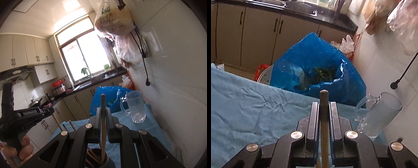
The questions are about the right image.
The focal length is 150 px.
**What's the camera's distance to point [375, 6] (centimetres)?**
Its depth is about 69.2cm.

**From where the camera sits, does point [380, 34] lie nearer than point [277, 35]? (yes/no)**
Yes.

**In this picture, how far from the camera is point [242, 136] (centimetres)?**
About 31.9cm.

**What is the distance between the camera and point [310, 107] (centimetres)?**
It's roughly 47.3cm from the lens.

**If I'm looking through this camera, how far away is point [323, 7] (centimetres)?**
Roughly 162.4cm from the viewpoint.

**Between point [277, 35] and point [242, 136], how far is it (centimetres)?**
Around 115.5cm.

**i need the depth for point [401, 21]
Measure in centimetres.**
About 46.6cm.

